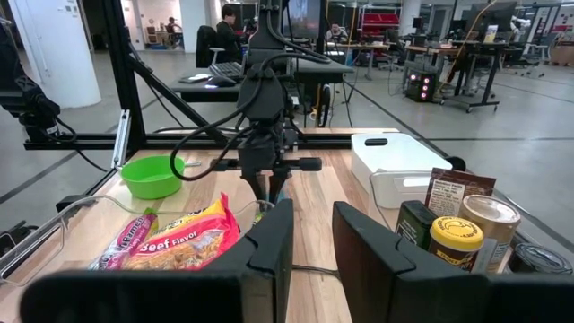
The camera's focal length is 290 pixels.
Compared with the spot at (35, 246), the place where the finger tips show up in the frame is higher.
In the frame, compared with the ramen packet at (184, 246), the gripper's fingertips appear higher.
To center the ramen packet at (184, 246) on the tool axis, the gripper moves 11 cm left and 11 cm down.
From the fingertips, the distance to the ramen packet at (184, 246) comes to 20 cm.
